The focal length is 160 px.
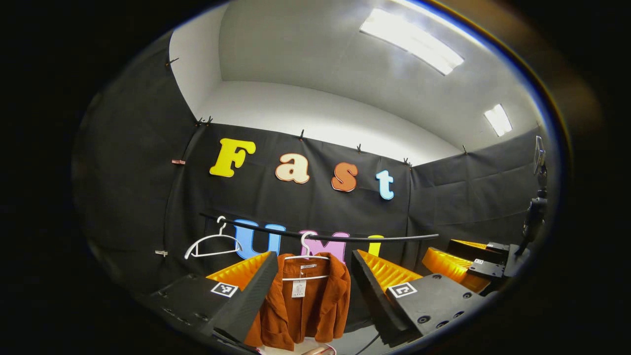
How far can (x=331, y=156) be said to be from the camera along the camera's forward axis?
47.12 inches

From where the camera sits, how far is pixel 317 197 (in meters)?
1.046

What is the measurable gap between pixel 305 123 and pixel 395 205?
4.789ft

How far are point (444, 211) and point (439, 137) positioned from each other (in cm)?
202.2

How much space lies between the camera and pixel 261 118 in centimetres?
174.4

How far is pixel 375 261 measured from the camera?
0.112 m

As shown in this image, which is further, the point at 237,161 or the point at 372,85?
the point at 372,85

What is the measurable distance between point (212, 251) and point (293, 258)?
27.77 inches

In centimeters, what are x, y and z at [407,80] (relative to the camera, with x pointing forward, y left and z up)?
(133.1, -116.2, 142.1)

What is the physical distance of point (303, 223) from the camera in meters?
0.964

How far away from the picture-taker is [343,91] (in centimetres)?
191.7

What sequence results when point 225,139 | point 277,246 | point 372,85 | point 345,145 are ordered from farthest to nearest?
point 372,85
point 345,145
point 225,139
point 277,246

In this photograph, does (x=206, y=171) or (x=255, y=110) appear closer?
(x=206, y=171)

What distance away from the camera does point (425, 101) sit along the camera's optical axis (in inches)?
59.62

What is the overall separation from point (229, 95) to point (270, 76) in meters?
0.707

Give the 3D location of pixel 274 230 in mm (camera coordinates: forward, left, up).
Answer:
(500, 138, -192)

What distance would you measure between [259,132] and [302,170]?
0.511m

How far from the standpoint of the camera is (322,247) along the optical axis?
3.054 ft

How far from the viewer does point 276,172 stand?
1057 millimetres

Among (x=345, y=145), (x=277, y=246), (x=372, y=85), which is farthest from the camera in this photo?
(x=372, y=85)

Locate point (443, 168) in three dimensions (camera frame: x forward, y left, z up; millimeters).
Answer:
(988, -1060, 106)

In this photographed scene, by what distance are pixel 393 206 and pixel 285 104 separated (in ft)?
6.131
